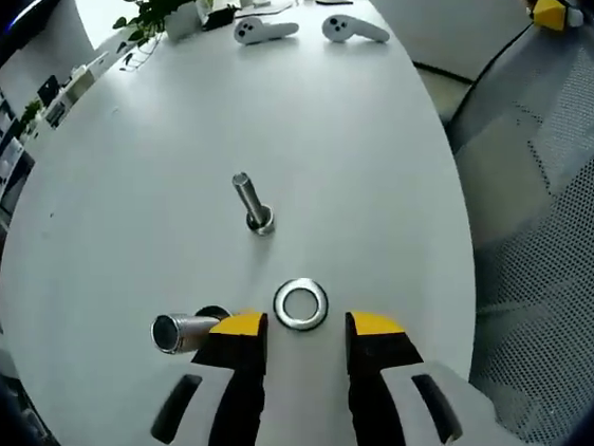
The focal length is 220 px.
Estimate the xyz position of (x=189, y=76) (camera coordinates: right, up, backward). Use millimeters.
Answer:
(-195, 259, -304)

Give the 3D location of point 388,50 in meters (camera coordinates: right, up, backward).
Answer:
(0.171, 0.323, -0.301)

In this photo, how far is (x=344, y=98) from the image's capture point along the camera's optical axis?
0.231 metres

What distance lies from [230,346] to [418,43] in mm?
2522

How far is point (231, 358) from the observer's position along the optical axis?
70mm

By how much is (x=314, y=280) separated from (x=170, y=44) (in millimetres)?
812

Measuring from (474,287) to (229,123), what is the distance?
290 mm

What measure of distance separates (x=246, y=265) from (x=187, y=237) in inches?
2.35

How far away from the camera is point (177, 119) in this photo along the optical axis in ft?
0.803

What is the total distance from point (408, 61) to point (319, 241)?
0.362 meters

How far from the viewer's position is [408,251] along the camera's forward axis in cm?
15.3

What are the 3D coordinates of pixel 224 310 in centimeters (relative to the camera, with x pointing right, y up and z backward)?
(-4.7, -5.7, -13.2)

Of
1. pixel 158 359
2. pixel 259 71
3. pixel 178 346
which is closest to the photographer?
pixel 178 346

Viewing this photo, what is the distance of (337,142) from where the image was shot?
0.659 feet

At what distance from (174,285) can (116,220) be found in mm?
117

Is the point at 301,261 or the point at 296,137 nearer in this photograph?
the point at 301,261

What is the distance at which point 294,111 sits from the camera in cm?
22.6

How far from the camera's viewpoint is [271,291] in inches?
5.91

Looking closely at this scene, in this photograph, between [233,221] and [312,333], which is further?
[233,221]

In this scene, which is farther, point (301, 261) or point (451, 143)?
point (451, 143)

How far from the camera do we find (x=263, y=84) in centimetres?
25.8

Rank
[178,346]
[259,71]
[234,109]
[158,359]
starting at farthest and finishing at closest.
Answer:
[259,71], [234,109], [158,359], [178,346]

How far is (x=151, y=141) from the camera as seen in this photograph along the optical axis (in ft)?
0.765
